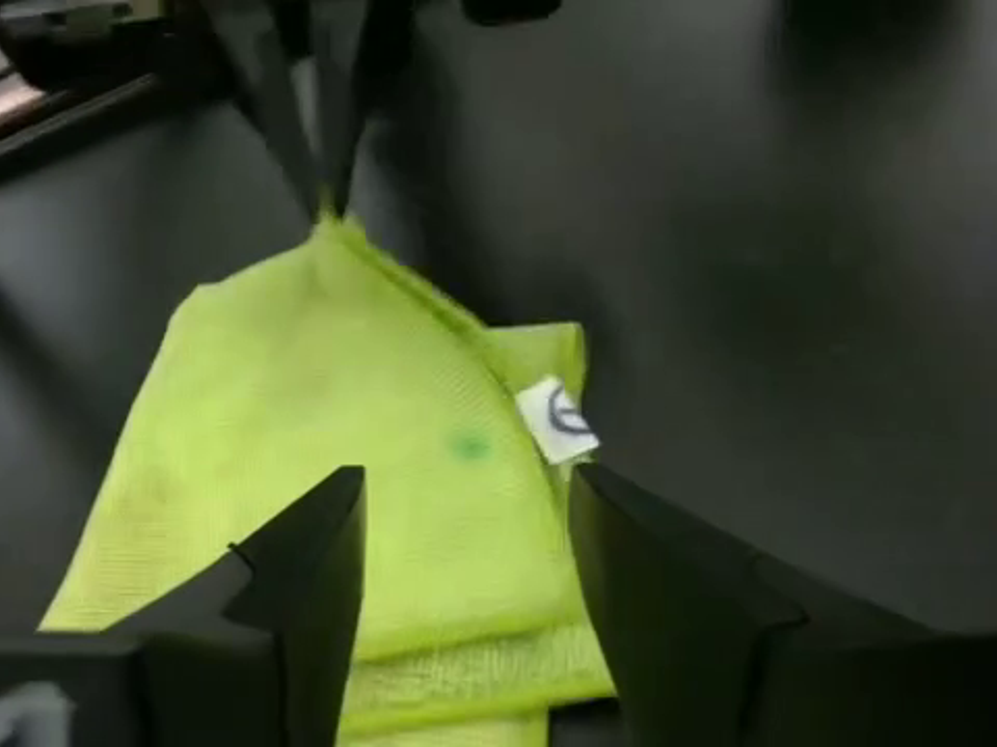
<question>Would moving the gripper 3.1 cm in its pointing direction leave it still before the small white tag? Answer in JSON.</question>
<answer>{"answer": true}</answer>
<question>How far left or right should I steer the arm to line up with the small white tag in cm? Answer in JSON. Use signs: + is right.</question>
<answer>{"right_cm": 3}</answer>
